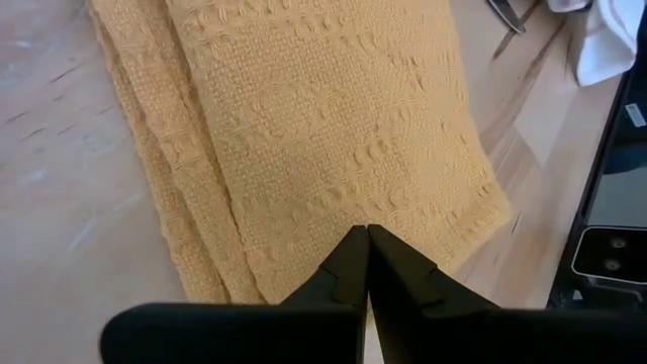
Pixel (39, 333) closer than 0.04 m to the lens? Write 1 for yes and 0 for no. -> 0
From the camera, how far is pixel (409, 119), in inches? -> 5.7 in
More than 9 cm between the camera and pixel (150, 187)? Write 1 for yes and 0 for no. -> 1
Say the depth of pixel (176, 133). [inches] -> 4.5 in
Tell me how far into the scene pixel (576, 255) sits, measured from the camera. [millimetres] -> 231 mm
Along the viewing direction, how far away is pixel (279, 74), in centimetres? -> 11.9 cm
